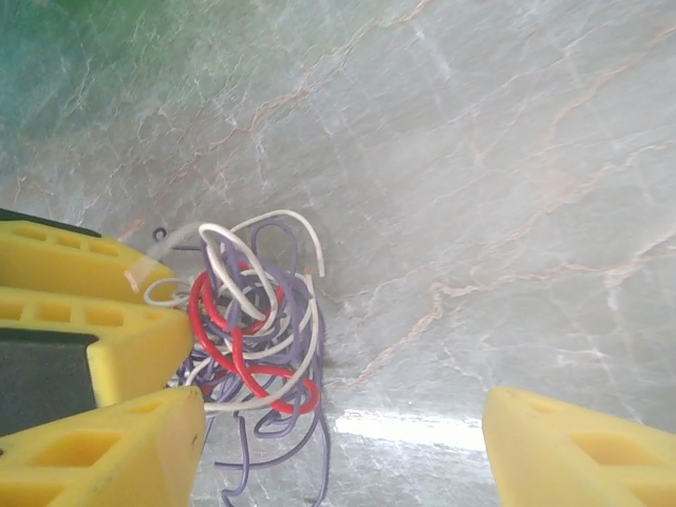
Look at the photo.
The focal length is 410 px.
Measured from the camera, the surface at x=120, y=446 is 6.6 cm away.
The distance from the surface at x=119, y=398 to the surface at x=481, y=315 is 10.4 cm.
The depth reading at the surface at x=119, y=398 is 10.8 cm.
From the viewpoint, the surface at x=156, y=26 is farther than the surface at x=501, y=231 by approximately 7.3 cm.
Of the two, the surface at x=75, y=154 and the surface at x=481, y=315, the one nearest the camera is the surface at x=481, y=315.
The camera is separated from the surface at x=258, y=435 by 17.1 cm.
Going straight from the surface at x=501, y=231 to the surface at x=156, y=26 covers 18.3 cm.
